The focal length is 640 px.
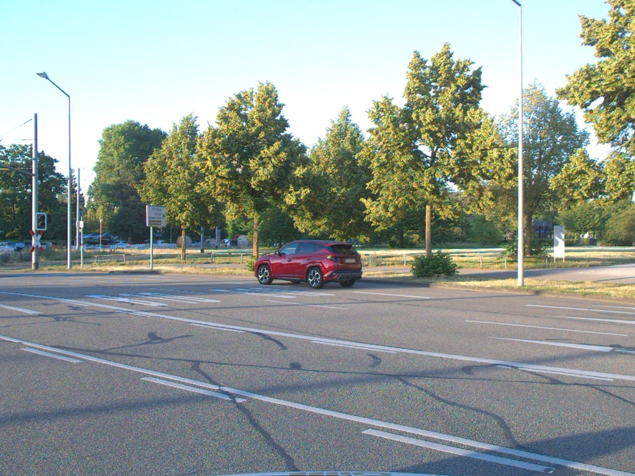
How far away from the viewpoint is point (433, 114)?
2469 cm

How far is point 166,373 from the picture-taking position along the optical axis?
24.7ft

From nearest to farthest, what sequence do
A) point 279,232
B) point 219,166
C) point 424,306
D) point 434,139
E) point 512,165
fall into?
point 424,306 → point 512,165 → point 434,139 → point 219,166 → point 279,232

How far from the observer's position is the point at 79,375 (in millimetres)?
7161

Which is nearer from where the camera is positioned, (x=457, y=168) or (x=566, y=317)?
(x=566, y=317)

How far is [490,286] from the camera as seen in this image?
2236 centimetres

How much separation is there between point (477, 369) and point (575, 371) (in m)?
1.20

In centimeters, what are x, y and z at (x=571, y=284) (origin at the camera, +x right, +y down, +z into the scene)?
(909, 158, 2315)

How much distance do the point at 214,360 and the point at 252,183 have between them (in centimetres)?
2390

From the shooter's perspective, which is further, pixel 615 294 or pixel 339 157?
pixel 339 157

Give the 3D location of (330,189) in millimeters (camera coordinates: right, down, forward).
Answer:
(677, -2360, 32976)

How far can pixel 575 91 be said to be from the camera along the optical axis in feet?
67.4

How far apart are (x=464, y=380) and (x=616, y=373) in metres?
2.06

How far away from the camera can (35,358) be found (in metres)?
8.16

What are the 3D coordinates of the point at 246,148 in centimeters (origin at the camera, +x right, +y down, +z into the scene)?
(-368, -438, 3289)

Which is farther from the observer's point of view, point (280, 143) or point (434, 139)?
point (280, 143)

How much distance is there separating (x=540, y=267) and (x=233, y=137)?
16477 millimetres

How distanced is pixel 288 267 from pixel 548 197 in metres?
15.8

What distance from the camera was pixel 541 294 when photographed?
20687mm

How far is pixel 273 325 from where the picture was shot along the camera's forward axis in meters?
11.9

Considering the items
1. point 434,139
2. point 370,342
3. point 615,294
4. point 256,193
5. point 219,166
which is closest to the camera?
point 370,342

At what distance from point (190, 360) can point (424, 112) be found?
742 inches

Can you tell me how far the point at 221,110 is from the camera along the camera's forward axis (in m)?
33.6
